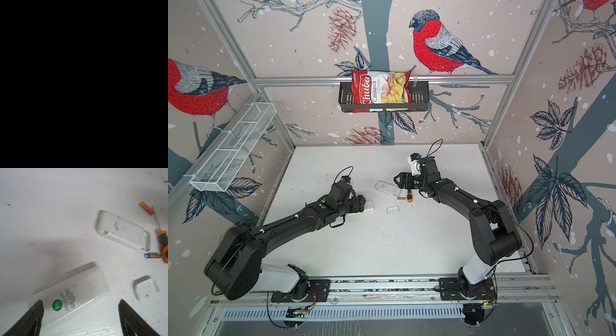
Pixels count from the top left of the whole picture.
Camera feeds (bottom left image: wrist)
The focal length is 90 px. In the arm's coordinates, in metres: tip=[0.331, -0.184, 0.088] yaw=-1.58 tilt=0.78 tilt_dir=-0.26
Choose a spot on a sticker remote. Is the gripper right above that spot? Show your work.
Sticker remote: at (72, 293)
Where the gripper would land: (70, 295)
Offset right in the picture: about 0.003 m
Offset up in the picture: about 0.003 m
Picture right, in the arm's axes = (cos(yaw), sin(yaw)) = (cos(-1.58), sin(-1.58)) = (-0.009, -1.000)
Picture up, in the arm's axes = (-sin(yaw), cos(yaw)) = (1.000, -0.009)
Move = offset right * picture right + offset up * picture up = 0.003 * (-0.009, -1.000) + 0.003 * (1.000, -0.009) = (0.003, -0.003) m
New position = tip + move = (0.331, -0.184) + (0.003, -0.003) = (0.334, -0.187) m
Length of the move = sqrt(0.003^2 + (-0.003)^2) = 0.004 m
Lined up (within 0.02 m)? 0.004 < 0.02, so yes
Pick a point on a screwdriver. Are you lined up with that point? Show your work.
Screwdriver: at (167, 249)
Where the gripper would land: (70, 295)
Offset right in the picture: about 0.223 m
Offset up in the picture: about 0.082 m
Picture right, in the arm's axes = (cos(yaw), sin(yaw)) = (cos(-1.58), sin(-1.58)) = (-0.009, -1.000)
Picture up, in the arm's axes = (-sin(yaw), cos(yaw)) = (1.000, -0.009)
Move = offset right * picture right + offset up * picture up = 0.223 * (-0.009, -1.000) + 0.082 * (1.000, -0.009) = (0.080, -0.224) m
New position = tip + move = (0.331, -0.184) + (0.080, -0.224) = (0.411, -0.408) m
Length of the move = sqrt(0.080^2 + (-0.224)^2) = 0.238 m
Lined up (within 0.02 m)? 0.238 >= 0.02, so no
